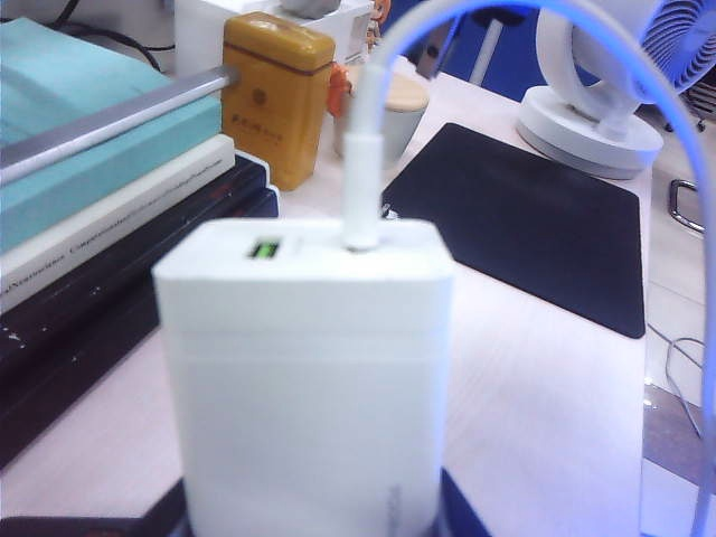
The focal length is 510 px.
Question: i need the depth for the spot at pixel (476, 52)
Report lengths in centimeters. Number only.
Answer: 221.0

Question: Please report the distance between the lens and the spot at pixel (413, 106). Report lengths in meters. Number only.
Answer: 0.519

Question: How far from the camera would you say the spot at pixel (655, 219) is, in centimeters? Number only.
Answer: 224.8

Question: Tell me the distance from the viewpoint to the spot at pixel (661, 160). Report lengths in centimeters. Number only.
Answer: 285.0

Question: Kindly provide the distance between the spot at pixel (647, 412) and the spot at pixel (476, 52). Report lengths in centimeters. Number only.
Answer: 159.7

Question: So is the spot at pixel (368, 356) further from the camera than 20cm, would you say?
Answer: no

